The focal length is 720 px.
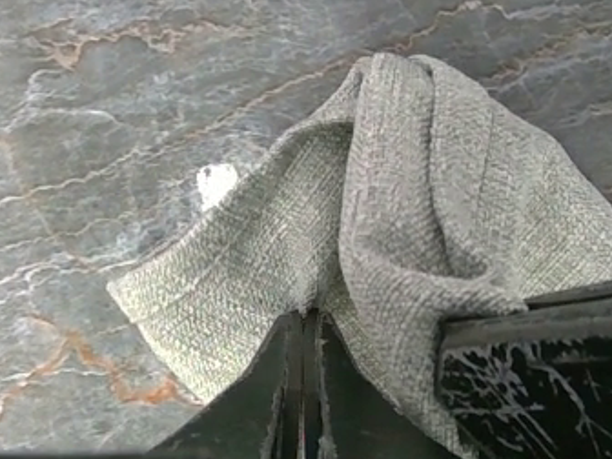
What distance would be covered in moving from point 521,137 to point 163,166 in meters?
0.08

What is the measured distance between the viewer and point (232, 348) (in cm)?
15.1

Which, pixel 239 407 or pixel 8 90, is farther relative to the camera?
pixel 8 90

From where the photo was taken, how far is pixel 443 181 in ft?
0.38

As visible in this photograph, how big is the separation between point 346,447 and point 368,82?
0.07m

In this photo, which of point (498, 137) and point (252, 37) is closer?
point (498, 137)

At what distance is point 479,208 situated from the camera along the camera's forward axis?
118 mm

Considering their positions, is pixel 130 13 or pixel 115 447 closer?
pixel 130 13

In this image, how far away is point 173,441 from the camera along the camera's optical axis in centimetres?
8.8

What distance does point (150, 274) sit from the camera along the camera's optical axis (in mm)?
151

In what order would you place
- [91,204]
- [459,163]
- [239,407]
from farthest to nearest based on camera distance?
1. [91,204]
2. [459,163]
3. [239,407]

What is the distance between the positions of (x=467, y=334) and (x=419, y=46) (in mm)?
79

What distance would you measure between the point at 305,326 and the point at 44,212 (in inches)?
2.89

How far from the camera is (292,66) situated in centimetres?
15.7

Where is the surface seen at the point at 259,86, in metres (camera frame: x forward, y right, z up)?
(0.159, -0.010, 0.032)

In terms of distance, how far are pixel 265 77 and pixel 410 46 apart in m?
0.03

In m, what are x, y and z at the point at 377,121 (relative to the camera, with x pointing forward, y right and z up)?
(0.122, 0.012, 0.018)

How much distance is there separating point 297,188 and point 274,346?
3.5cm

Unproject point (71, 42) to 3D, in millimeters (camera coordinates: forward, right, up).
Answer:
(163, -53, 42)

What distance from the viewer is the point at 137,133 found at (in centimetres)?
16.5

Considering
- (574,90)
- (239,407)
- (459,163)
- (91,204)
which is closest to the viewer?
(239,407)

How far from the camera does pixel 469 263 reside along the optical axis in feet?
0.35

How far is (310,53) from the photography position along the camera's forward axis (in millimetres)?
156
